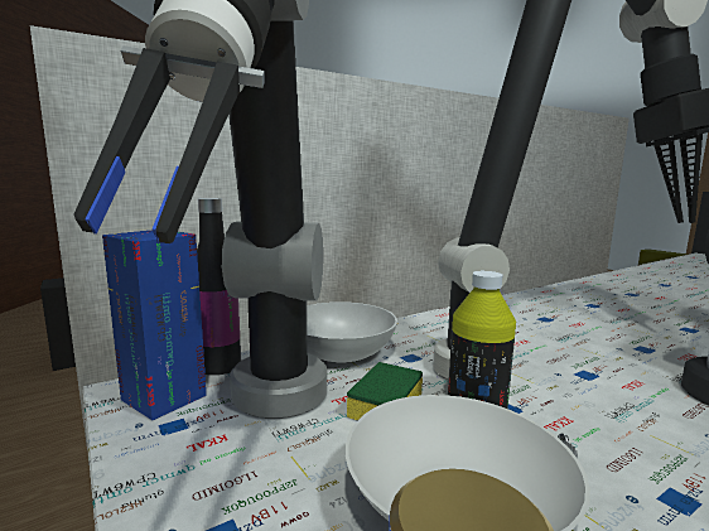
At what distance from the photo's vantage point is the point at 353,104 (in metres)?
1.009

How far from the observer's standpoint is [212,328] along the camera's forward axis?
1.805ft

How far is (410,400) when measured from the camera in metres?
0.429

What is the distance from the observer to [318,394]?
1.595 ft

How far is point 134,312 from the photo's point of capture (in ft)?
1.441

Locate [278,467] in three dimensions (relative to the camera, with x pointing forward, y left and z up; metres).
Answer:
(0.389, 0.070, -0.185)

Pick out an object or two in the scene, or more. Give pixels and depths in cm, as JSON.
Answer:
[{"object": "bowl", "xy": [347, 326], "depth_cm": 70.3}, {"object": "bottle", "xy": [482, 343], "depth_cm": 44.2}, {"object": "sponge", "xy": [382, 387], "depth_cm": 47.6}, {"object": "box", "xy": [155, 320], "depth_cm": 44.4}]

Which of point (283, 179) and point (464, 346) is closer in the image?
point (283, 179)

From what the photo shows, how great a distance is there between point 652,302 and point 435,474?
934 millimetres

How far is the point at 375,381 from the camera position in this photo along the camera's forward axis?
0.490 m

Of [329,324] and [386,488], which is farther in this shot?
[329,324]

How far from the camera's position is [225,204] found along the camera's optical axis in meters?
0.880

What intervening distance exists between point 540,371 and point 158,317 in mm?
495

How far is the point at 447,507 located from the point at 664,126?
61.0cm

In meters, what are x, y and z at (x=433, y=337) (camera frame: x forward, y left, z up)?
(0.713, -0.130, -0.120)

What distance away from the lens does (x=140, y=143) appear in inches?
30.44

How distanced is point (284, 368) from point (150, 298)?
0.161m

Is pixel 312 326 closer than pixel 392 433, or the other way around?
pixel 392 433
